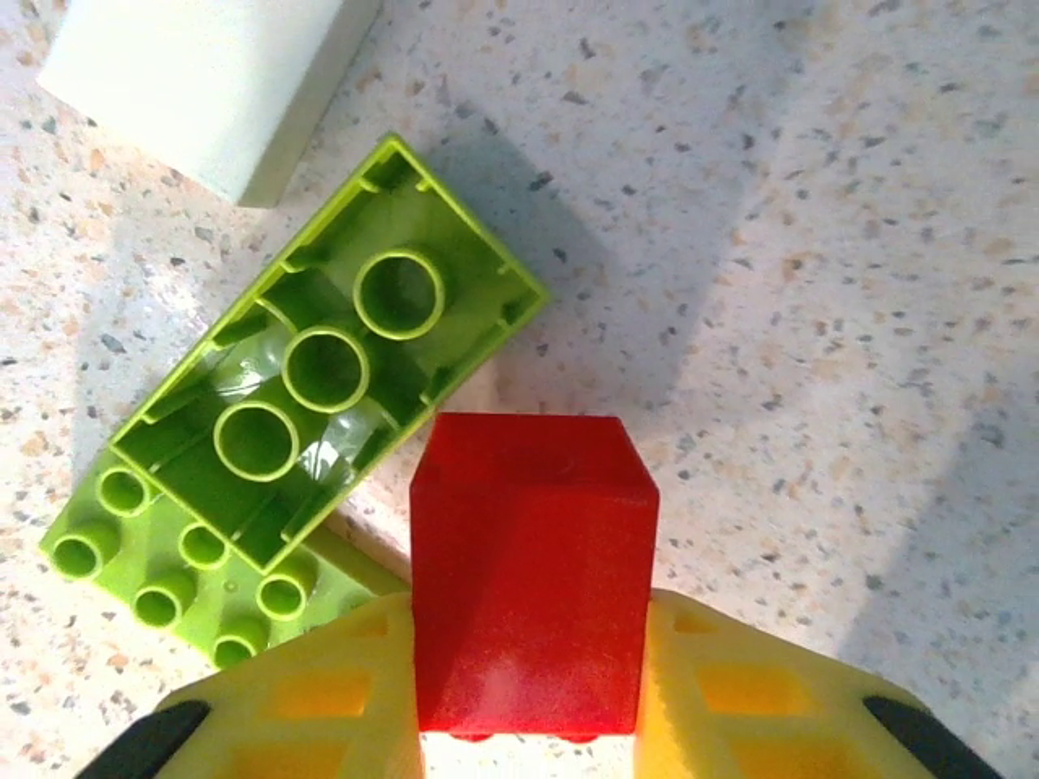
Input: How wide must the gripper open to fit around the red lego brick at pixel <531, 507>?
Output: Approx. 0.031 meters
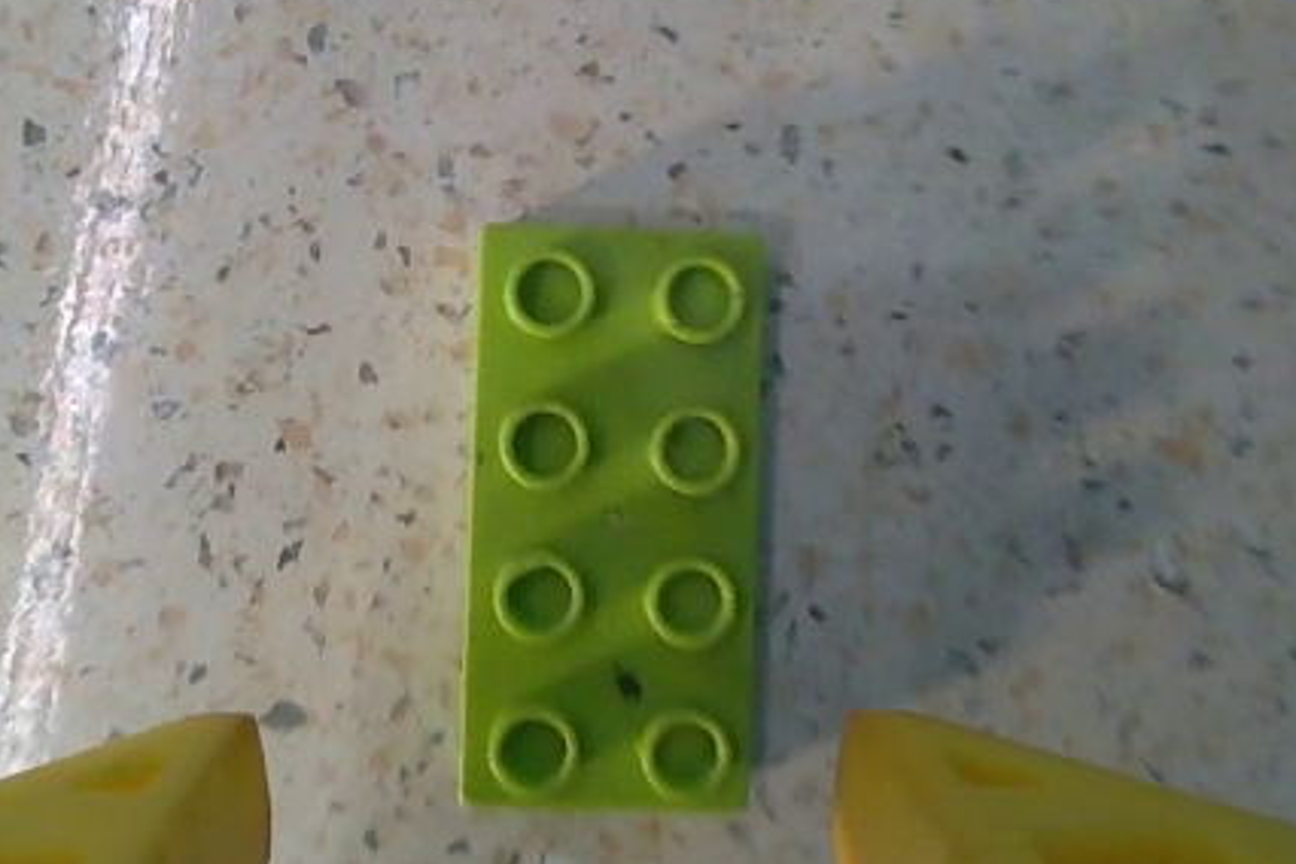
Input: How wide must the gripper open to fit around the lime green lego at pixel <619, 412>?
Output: Approx. 0.030 meters
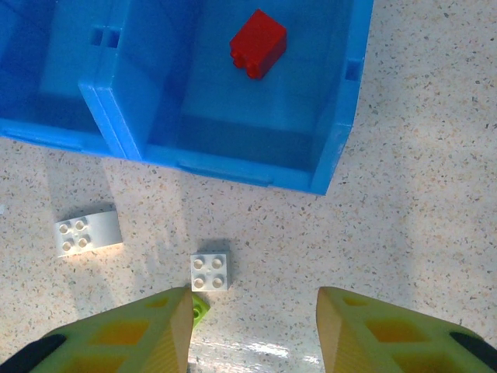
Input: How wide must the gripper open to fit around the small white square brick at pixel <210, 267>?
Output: Approx. 0.033 meters
